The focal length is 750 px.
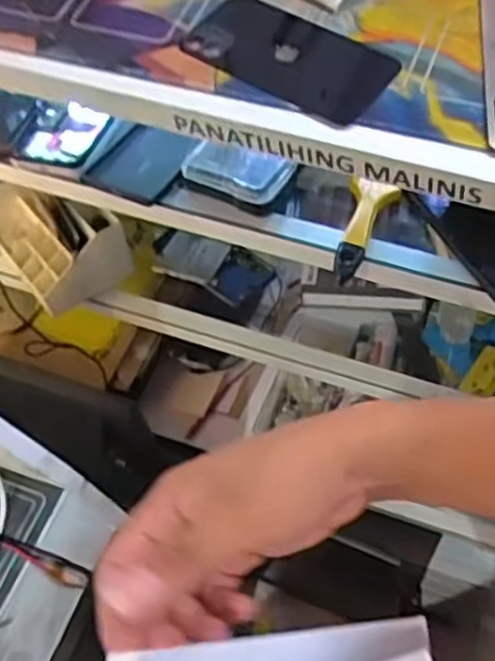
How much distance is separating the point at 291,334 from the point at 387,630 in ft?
2.856

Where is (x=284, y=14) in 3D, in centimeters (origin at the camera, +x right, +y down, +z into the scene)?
(2.7, -21.2, 51.0)

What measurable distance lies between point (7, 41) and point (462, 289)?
1.248 ft

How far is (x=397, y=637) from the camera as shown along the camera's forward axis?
353 mm

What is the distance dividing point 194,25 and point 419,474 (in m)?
0.330

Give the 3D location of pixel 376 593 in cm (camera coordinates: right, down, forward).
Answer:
(22.6, 45.6, 128.0)

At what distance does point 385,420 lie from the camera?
0.362m

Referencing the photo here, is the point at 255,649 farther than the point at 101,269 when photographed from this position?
No

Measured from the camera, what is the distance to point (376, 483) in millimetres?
365

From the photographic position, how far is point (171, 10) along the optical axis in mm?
521

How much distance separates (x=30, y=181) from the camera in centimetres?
75.4

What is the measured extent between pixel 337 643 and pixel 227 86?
13.14 inches

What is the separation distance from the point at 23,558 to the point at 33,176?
343 millimetres

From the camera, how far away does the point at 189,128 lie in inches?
19.59

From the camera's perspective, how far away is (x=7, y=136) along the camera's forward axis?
0.769 meters

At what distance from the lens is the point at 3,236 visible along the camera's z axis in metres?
0.985

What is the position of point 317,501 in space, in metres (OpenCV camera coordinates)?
(0.033, 0.078, 0.343)

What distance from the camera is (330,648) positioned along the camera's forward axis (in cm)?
34.3

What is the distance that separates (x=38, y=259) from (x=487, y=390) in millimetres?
612
